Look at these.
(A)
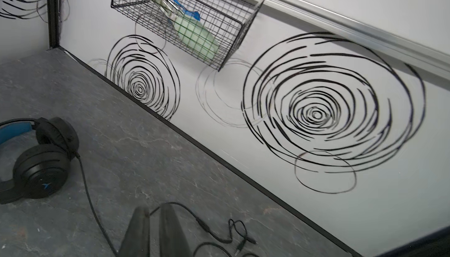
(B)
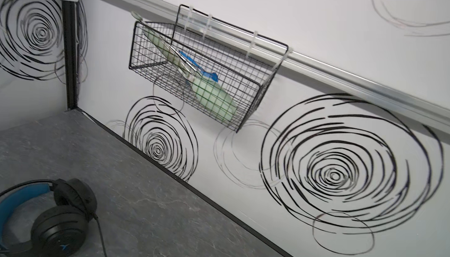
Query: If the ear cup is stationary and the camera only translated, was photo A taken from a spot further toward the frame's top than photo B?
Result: No.
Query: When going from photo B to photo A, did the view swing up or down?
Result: Down.
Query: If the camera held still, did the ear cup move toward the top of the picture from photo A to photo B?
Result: No.
